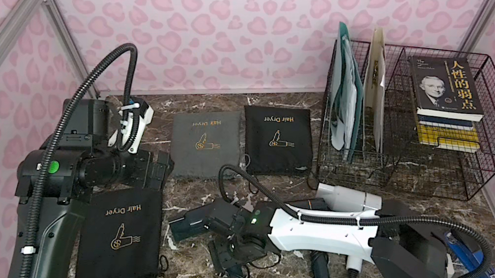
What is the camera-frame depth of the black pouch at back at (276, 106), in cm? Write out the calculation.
Edge pixels: (243, 105), (309, 108)
True size ~ 21.1 cm
Size in pixels = sqrt((309 - 243)**2 + (108 - 105)**2) = 66 px
Focal length ~ 370 px
Distance from the camera = focal length * true size / size in pixels = 370 * 21.1 / 66 = 118.3 cm
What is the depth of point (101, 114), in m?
0.532
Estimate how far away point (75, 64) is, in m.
1.144
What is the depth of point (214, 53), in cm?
116.2
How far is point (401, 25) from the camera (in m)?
1.085
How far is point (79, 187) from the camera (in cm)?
44.7
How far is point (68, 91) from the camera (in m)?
1.142
